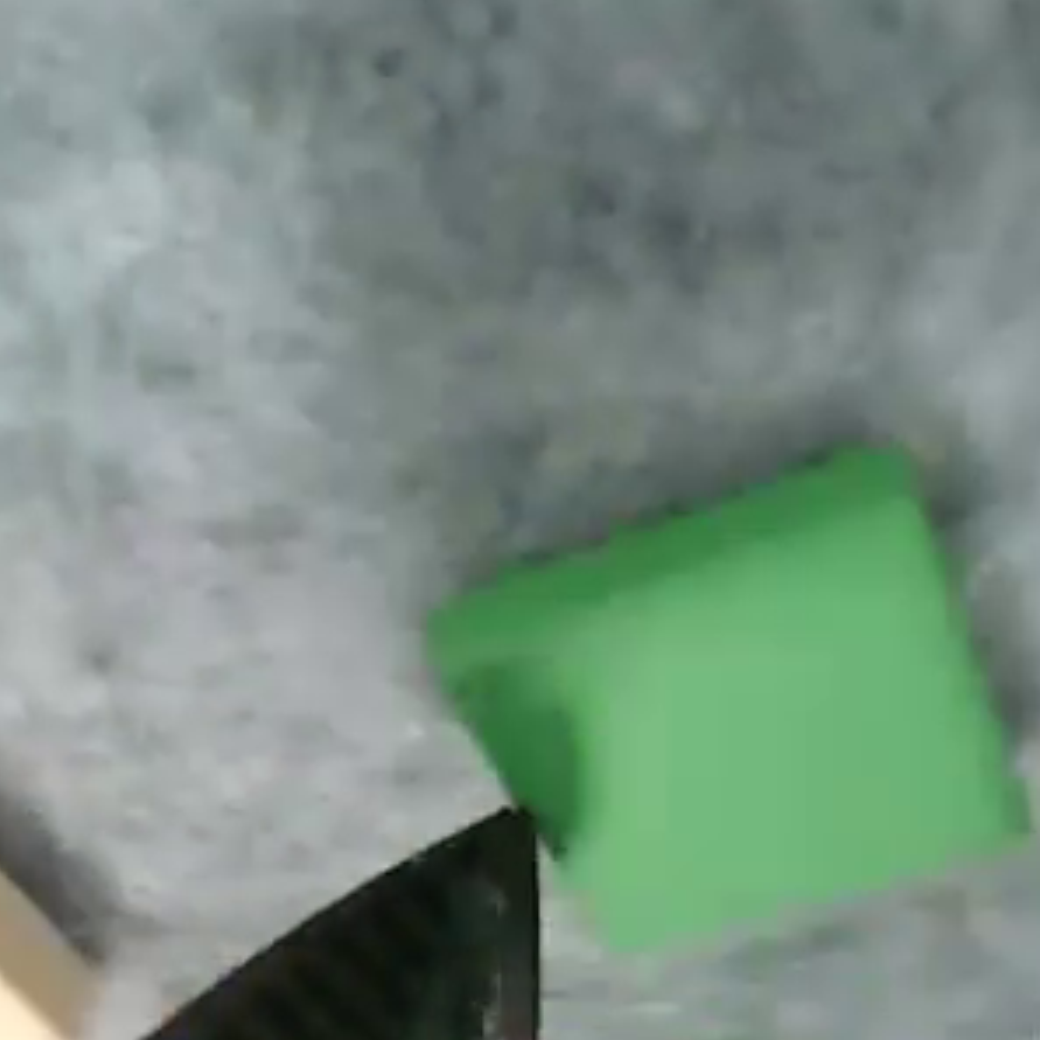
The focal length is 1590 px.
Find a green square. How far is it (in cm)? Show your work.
Pixel: (730, 698)
Opposite edges: (512, 794), (968, 634)
Apparent size = √((968 - 512)² + (794 - 634)²) = 483 px
Actual size ≈ 3.6 cm
Depth = focal length · actual size / apparent size = 1590 · 3.6 / 483 = 11.9 cm
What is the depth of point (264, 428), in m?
0.114
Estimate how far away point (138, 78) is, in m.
0.098
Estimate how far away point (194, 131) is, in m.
0.100
